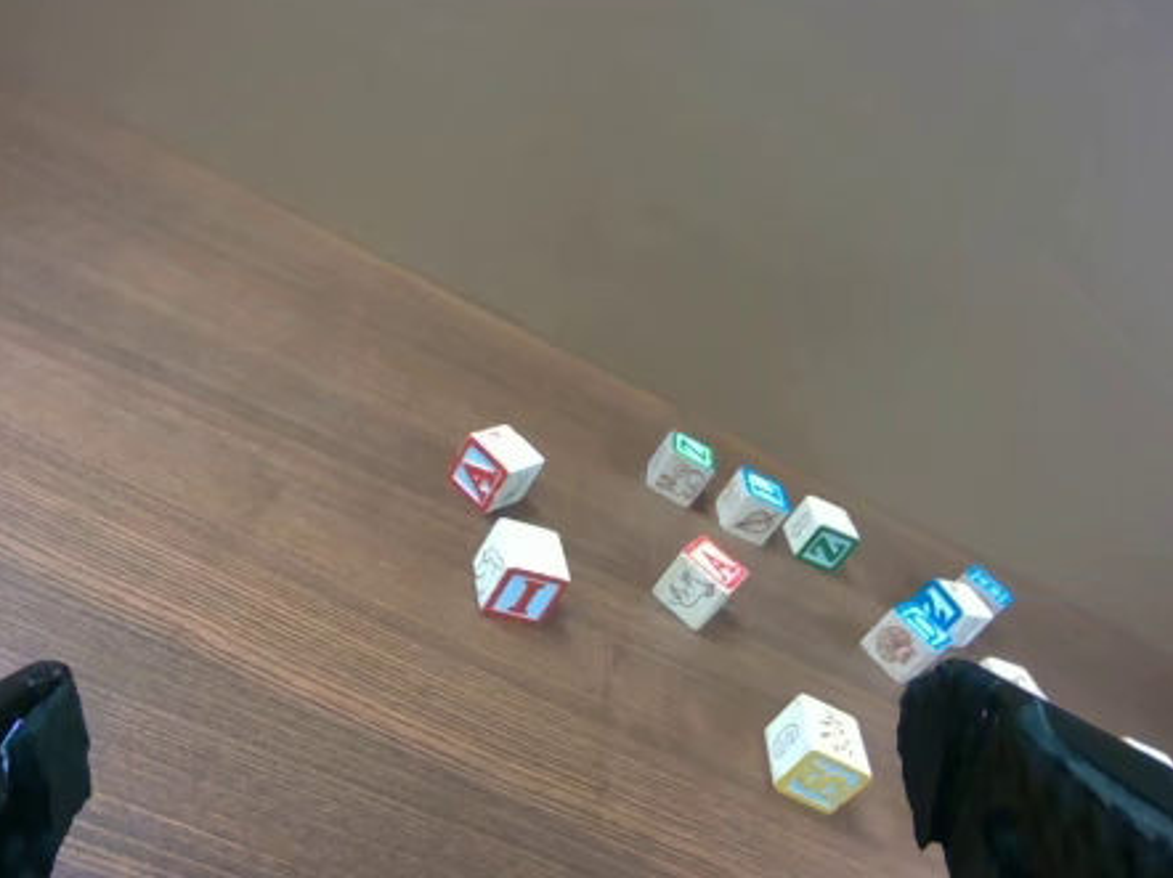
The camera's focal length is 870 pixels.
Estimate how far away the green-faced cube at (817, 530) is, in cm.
50.8
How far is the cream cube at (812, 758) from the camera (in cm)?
37.4
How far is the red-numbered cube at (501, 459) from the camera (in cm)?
42.9
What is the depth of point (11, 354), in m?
0.362
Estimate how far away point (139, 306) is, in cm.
43.3
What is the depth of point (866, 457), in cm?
64.3
